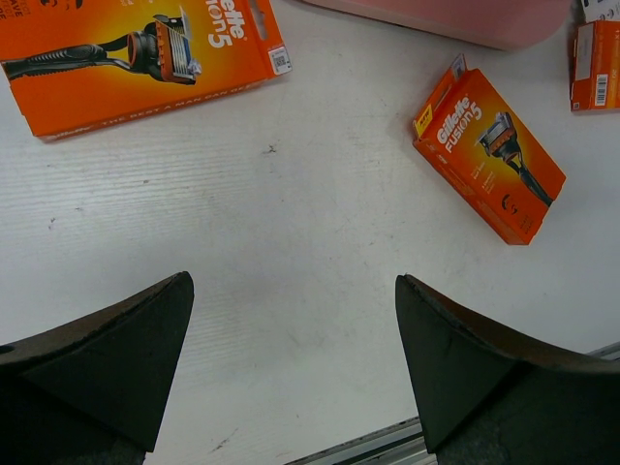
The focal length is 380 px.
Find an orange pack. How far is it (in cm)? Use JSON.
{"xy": [470, 135], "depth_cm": 38.4}
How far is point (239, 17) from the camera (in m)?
0.30
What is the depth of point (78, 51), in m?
0.26
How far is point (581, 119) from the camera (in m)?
0.48
